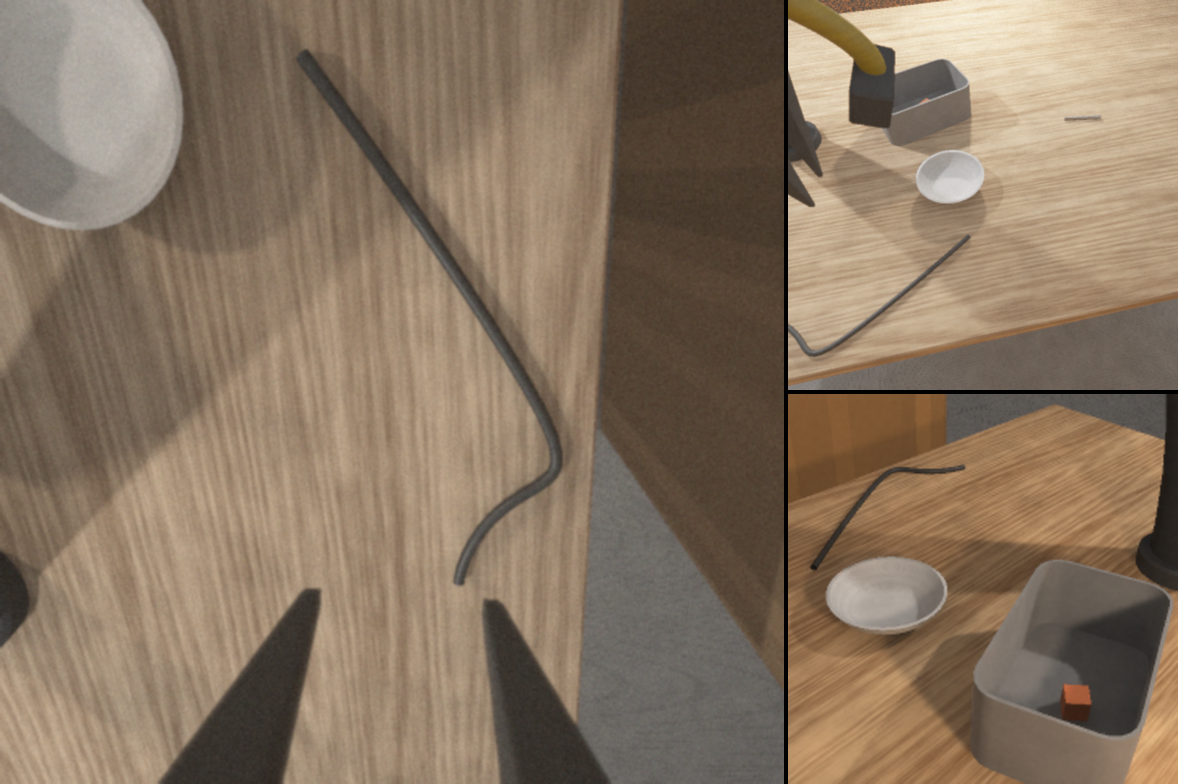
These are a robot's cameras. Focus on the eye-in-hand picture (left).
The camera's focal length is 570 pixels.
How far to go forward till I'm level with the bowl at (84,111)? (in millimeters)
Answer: Around 196 millimeters.
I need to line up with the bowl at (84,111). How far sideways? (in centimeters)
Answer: Left 14.9 centimeters.
